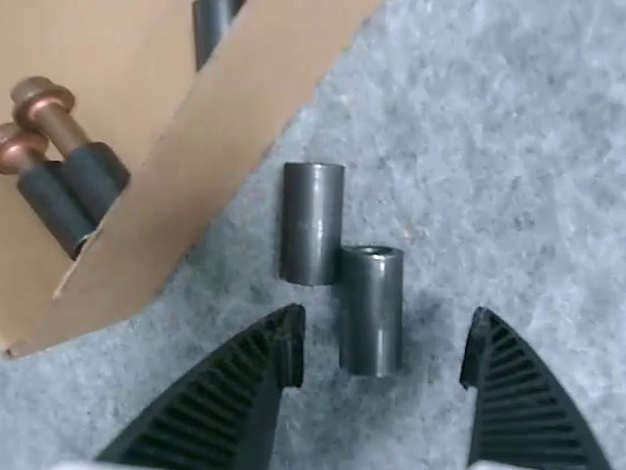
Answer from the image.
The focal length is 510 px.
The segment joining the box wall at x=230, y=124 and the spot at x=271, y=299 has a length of 6.3 centimetres.
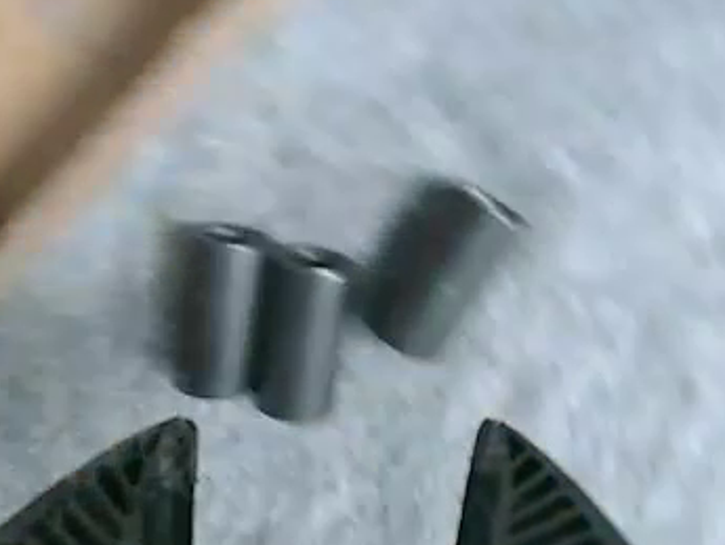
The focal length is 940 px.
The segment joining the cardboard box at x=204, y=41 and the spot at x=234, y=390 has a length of 9.1 centimetres.
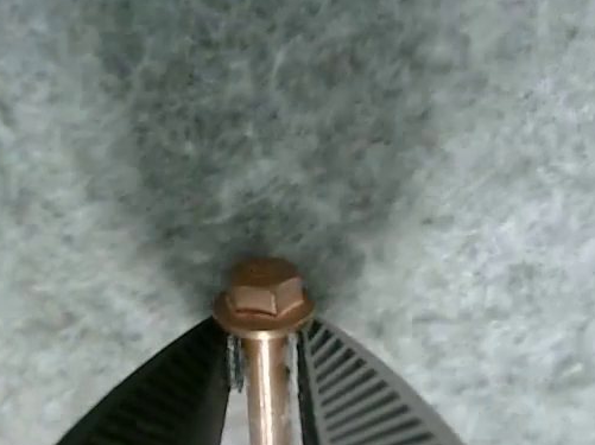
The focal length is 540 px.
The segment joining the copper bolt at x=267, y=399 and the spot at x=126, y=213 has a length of 4.9 centimetres.
